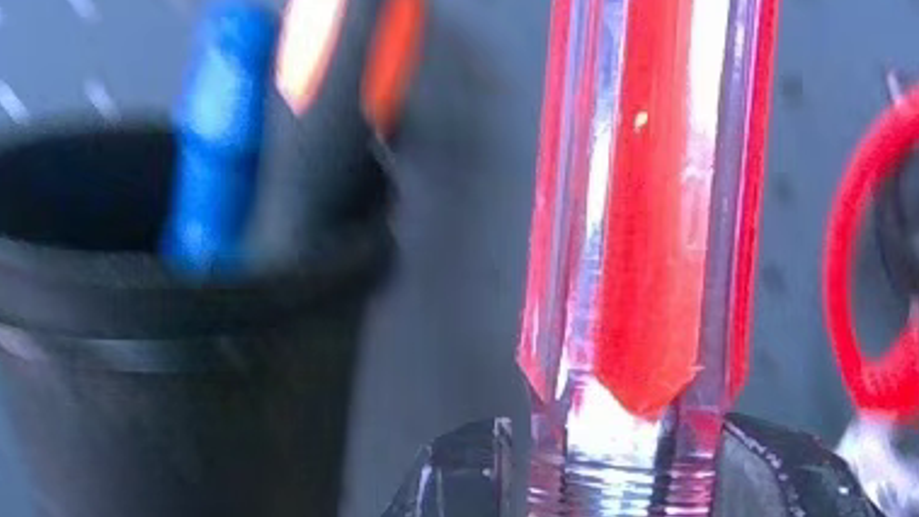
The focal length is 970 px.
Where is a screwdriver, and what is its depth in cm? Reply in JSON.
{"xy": [636, 316], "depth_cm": 10.0}
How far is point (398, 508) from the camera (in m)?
0.09
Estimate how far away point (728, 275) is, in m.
0.10
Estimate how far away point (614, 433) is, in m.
0.10
